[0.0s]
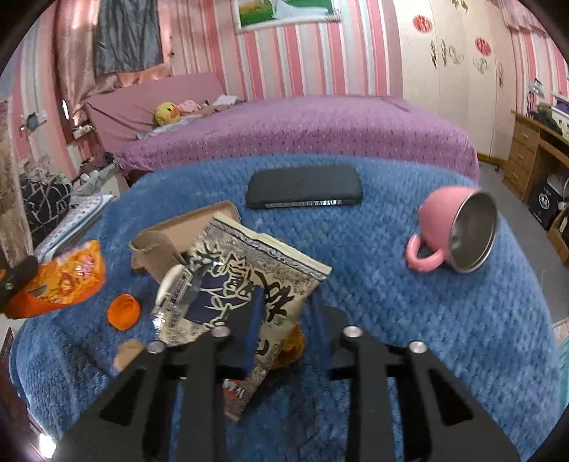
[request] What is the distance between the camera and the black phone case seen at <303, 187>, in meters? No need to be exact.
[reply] 0.28 metres, roughly.
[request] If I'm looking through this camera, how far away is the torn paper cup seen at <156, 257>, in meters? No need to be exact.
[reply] I'd estimate 0.17 metres.
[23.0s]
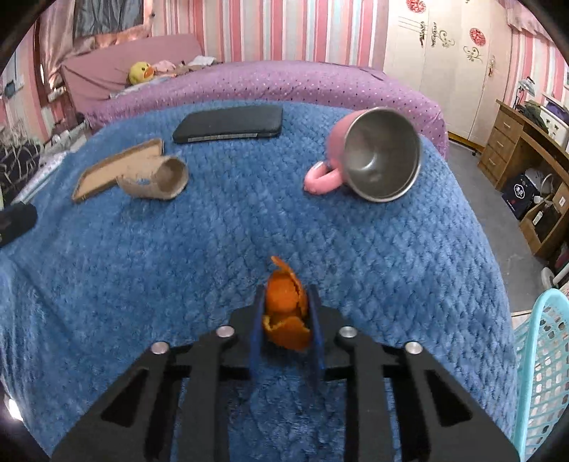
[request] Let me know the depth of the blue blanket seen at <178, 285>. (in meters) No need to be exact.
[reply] Close to 0.13 metres.
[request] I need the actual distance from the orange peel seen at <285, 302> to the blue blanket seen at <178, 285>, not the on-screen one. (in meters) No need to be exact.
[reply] They're about 0.07 metres apart.
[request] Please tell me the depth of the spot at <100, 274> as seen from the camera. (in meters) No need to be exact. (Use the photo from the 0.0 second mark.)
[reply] Approximately 0.13 metres.
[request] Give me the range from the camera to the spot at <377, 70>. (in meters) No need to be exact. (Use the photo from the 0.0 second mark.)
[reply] Close to 1.88 metres.
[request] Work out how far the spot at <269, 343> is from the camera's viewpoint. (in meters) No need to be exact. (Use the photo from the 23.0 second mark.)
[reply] The depth is 0.10 metres.
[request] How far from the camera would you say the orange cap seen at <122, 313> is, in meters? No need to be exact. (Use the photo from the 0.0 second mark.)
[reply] Roughly 0.17 metres.
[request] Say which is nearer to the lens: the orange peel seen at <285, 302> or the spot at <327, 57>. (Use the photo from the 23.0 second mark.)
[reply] Looks like the orange peel seen at <285, 302>.
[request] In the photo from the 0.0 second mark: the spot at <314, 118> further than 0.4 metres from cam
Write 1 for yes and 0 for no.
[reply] 1
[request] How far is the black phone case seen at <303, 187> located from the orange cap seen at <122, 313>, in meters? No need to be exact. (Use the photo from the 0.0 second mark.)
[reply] Straight line: 0.26 metres.
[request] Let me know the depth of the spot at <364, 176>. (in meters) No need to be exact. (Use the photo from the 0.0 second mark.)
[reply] Approximately 0.30 metres.
